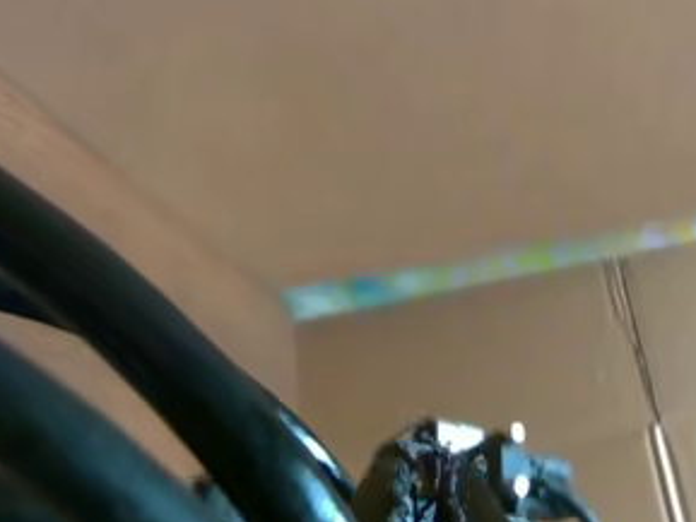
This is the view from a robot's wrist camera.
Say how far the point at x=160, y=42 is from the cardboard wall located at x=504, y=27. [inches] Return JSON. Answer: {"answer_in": 10.0}
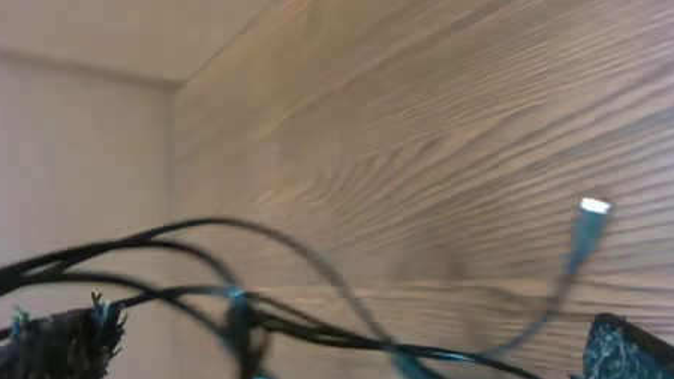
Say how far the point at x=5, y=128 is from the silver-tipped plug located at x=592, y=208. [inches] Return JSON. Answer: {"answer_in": 34.9}
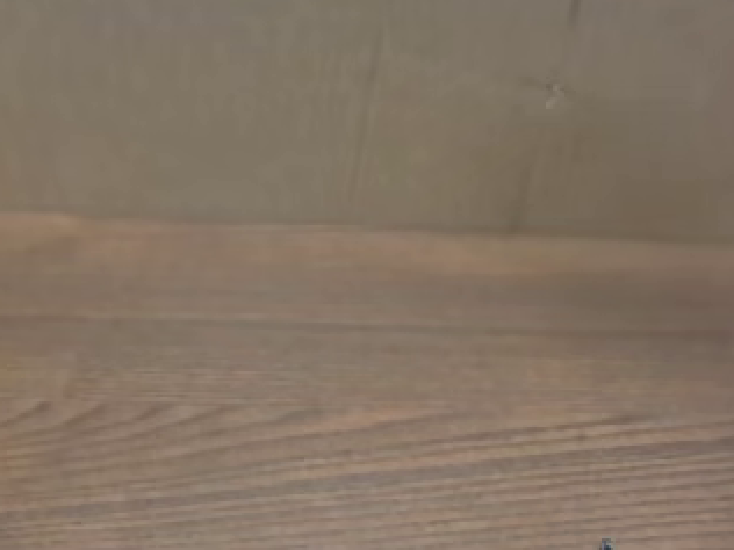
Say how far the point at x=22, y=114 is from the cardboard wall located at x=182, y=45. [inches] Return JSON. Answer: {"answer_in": 5.3}
